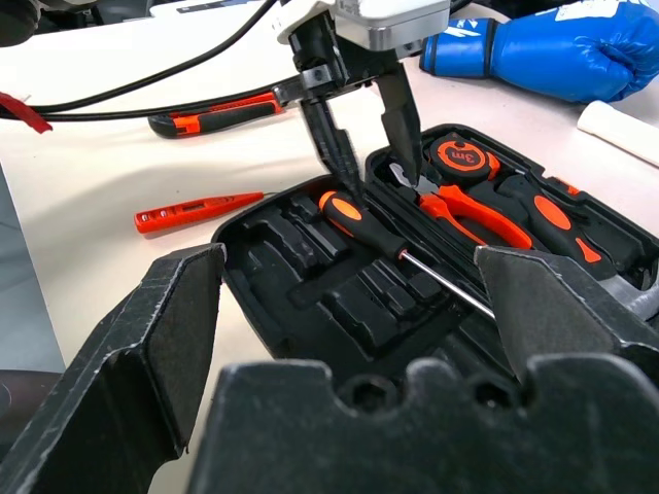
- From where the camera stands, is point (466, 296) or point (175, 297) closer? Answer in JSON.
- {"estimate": "point (175, 297)"}
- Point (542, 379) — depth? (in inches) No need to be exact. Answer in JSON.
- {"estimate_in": 2}
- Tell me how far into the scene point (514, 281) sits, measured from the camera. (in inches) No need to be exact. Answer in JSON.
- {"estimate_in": 3}
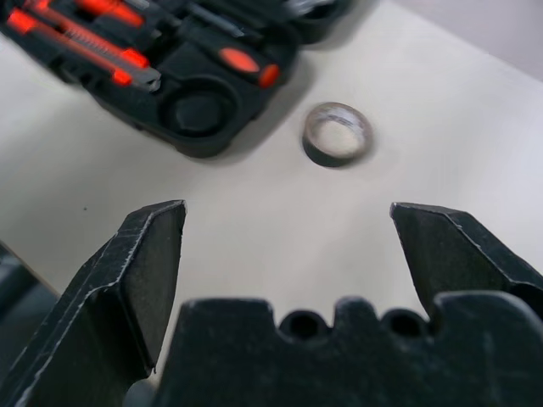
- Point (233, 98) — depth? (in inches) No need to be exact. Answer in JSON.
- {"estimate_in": 10}
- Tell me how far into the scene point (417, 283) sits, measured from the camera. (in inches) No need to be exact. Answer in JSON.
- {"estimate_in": 4}
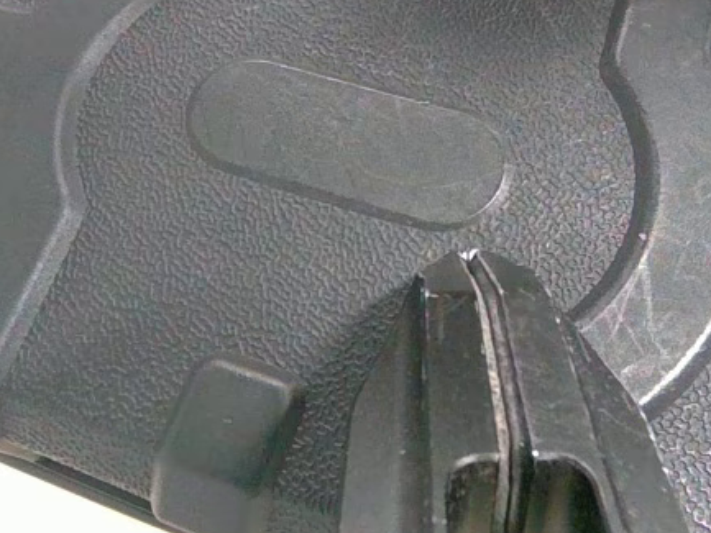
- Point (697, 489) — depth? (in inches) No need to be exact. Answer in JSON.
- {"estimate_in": 3}
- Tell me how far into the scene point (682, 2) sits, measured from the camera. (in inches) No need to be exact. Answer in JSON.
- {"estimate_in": 4}
